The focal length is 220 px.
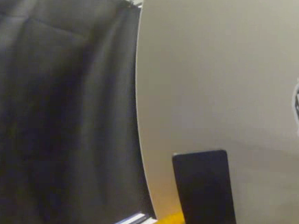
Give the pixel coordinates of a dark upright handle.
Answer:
(209, 221)

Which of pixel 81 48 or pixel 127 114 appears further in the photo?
pixel 127 114

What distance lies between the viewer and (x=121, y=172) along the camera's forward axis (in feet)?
3.11

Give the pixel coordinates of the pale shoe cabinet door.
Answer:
(258, 71)

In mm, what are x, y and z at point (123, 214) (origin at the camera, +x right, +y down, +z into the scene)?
(-161, 482, 897)

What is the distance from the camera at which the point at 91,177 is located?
33.46 inches

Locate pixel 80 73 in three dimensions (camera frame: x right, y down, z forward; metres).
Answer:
(-0.294, -0.167, 0.871)

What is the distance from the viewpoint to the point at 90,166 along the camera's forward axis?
33.76 inches

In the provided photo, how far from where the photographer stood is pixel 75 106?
0.85m

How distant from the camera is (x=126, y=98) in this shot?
103.8 cm

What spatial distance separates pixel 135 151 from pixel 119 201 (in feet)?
0.88

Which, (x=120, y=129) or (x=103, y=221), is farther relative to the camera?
(x=120, y=129)

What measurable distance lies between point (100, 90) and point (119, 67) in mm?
166

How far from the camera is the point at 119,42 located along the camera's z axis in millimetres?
1034

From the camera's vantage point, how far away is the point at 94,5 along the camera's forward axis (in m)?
0.89

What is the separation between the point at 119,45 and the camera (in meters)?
1.03

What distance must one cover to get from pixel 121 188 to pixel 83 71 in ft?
1.82

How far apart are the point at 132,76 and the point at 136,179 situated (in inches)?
20.83
